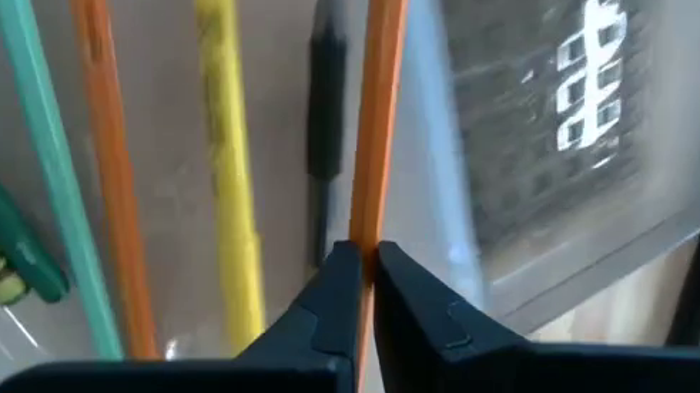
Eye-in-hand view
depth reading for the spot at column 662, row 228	26.7 cm
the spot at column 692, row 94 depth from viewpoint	22.2 cm
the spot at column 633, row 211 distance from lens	24.5 cm
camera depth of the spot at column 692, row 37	20.3 cm
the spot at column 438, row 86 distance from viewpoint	15.4 cm
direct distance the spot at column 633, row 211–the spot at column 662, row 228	3.7 cm
